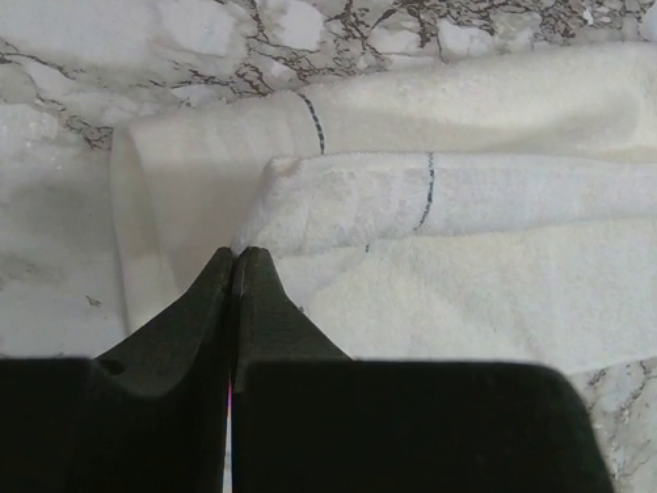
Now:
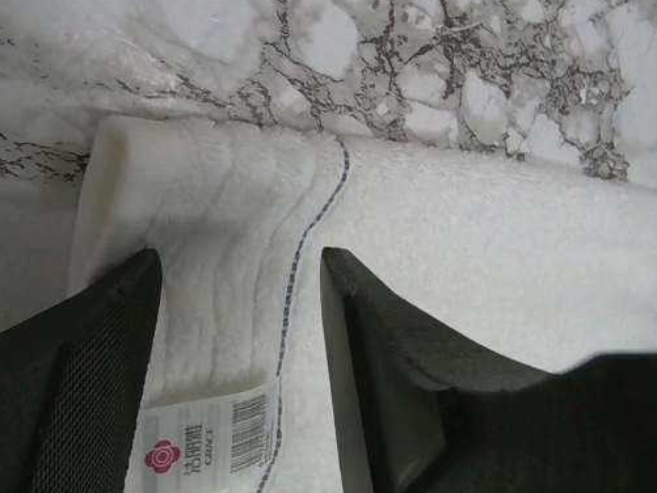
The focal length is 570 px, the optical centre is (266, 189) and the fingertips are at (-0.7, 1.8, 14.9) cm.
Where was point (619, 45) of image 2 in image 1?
out of view
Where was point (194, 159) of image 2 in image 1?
[184, 132]
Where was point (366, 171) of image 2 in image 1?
[331, 106]
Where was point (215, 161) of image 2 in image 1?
[201, 130]
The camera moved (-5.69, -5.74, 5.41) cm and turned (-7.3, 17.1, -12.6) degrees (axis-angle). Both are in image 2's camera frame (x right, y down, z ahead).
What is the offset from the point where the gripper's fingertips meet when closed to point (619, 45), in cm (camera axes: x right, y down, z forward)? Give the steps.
In image 1: out of view, so can't triangulate
Estimated depth ≈ 28.9 cm
Right of the camera ≈ 18.1 cm
Down from the camera ≈ -7.4 cm
From the fingertips = (right, down, depth) − fingertips = (18.1, -7.4, 28.9) − (-0.7, 1.8, 14.9) = (18.8, -9.2, 14.0) cm
Is that point where the fingertips would close? no
